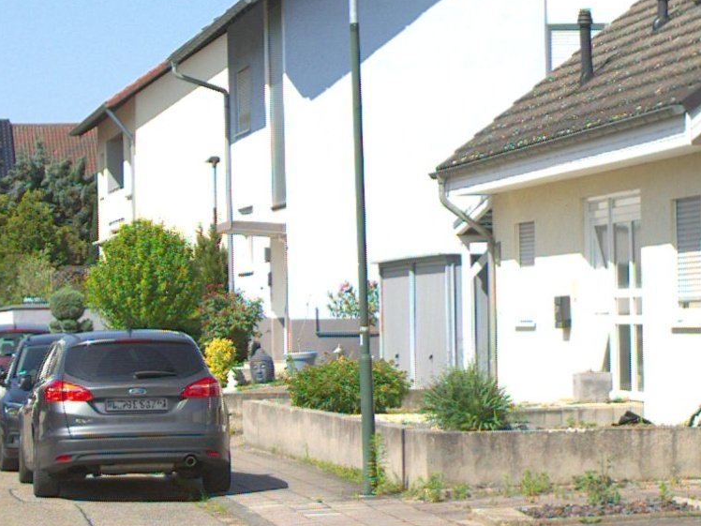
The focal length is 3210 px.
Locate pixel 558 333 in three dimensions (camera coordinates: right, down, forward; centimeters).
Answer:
(250, 85, 3892)

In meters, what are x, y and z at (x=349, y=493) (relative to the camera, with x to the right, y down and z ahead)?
(-0.01, 1.94, 27.11)

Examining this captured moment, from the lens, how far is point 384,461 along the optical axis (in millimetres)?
30509

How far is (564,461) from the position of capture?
26657 millimetres

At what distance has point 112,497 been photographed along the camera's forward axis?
28.2 m

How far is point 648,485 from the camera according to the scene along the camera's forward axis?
26169mm

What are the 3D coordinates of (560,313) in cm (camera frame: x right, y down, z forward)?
(255, 61, 3915)

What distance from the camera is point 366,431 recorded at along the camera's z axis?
31.7 m

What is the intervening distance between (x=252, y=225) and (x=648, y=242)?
113 feet

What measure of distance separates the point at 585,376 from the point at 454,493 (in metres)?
11.7

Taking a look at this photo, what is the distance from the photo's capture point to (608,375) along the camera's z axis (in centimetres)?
3426

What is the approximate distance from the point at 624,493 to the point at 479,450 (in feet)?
9.89

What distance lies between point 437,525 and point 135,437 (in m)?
5.43

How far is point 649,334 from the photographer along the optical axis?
3495 cm

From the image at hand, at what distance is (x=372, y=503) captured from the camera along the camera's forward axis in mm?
25820

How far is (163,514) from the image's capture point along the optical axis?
1014 inches
